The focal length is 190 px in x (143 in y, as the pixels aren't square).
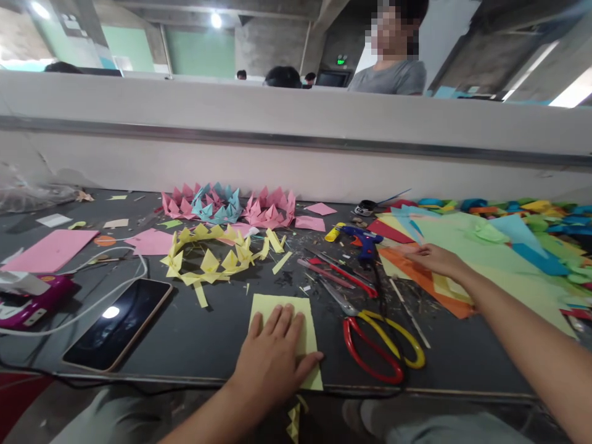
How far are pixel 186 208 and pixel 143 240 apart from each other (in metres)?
0.152

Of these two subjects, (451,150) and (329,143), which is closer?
(329,143)

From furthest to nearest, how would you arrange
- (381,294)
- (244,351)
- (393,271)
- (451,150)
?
1. (451,150)
2. (393,271)
3. (381,294)
4. (244,351)

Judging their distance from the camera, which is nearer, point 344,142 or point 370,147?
point 344,142

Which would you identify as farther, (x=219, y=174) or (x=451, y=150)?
(x=451, y=150)

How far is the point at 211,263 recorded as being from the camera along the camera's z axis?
1.119ft

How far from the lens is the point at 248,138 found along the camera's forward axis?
544 mm

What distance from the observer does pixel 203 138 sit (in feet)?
1.700

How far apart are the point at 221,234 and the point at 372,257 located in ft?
1.194

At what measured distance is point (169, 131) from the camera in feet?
1.627

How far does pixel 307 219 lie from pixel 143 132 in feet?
1.905

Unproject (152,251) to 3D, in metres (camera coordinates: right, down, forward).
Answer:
(-0.317, 0.087, 0.381)

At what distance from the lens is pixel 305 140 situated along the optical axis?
0.587 metres

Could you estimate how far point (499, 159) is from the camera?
0.815 metres

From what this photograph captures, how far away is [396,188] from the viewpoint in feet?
2.502

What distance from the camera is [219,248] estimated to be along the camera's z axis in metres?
0.441

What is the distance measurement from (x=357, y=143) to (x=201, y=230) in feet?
1.854

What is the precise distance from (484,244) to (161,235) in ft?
2.878

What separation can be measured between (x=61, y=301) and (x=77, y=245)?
0.179 meters

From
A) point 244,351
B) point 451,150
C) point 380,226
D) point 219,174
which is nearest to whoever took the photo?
point 244,351

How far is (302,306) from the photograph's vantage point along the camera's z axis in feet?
1.172

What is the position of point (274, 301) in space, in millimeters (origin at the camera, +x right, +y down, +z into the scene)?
(-41, 190, 352)

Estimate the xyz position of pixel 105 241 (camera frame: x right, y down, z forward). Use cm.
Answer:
(-44.4, 6.0, 38.2)
